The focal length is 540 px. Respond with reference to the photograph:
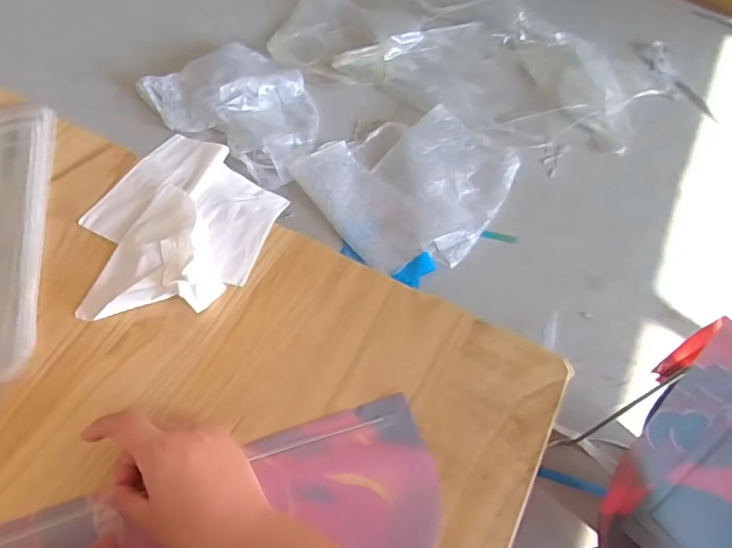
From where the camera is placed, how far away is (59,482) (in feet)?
1.409

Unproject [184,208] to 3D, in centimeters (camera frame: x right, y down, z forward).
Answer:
(-18.6, -6.7, 55.4)

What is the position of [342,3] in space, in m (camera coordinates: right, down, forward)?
(-0.064, -0.730, 1.464)

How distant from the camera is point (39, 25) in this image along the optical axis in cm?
150.3

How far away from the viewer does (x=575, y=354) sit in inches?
42.22

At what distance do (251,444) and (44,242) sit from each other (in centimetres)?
29.4

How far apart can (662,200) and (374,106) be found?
2.223 feet

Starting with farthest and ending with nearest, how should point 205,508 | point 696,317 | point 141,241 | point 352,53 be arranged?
point 696,317 → point 352,53 → point 141,241 → point 205,508

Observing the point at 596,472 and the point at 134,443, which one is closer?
the point at 134,443

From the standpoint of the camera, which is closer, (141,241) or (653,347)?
(141,241)

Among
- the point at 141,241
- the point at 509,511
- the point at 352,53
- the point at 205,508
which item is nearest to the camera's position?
the point at 205,508

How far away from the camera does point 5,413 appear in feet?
1.489

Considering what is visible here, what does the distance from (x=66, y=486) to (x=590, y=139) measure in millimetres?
1163

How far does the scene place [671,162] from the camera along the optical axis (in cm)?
109.3

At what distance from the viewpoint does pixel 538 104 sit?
4.108 ft

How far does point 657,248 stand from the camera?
1.028m

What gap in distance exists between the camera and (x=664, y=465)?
55.1 cm

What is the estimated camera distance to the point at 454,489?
0.443 metres

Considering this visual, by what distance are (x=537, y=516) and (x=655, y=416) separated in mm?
440

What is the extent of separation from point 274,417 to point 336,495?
0.270 feet

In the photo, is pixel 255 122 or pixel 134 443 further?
pixel 255 122

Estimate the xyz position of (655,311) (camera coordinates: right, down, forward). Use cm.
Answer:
(55.0, 7.1, 103.1)

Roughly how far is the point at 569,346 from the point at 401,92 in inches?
28.13
